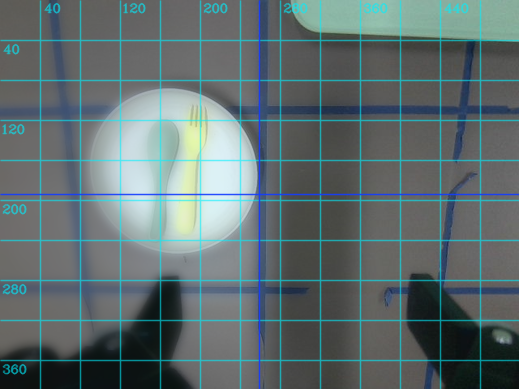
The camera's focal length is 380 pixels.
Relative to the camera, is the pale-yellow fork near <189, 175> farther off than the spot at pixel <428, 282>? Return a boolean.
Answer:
True
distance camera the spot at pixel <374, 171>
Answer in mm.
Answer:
469
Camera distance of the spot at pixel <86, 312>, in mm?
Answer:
518
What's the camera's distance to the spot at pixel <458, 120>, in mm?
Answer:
454
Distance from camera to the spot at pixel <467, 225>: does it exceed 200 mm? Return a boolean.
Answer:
True
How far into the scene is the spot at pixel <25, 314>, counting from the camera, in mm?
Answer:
518
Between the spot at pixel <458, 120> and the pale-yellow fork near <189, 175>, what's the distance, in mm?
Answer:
331
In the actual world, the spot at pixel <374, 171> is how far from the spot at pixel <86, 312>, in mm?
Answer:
428
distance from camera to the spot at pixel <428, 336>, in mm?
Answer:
125
